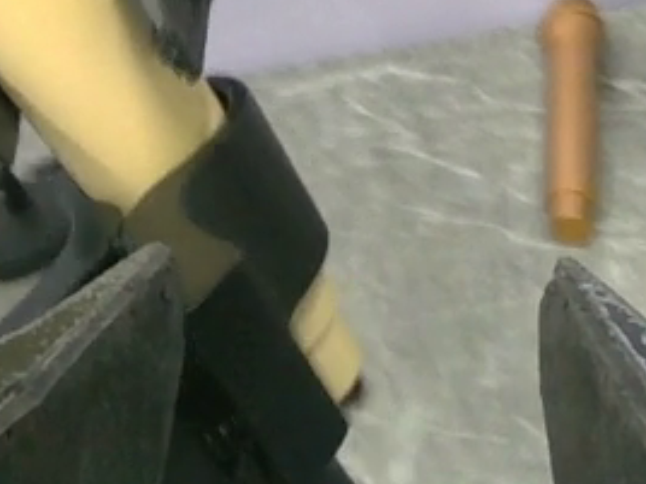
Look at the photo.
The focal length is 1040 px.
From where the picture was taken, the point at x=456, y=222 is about 0.65 meters away.
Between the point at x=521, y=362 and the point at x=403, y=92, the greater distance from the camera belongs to the point at x=403, y=92.
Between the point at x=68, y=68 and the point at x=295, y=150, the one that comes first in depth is the point at x=68, y=68.
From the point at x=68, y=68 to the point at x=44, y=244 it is 0.58 meters.
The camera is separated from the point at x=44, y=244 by 0.74 meters.
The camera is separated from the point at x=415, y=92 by 0.78 meters.
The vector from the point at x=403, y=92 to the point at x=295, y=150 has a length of 0.09 meters.
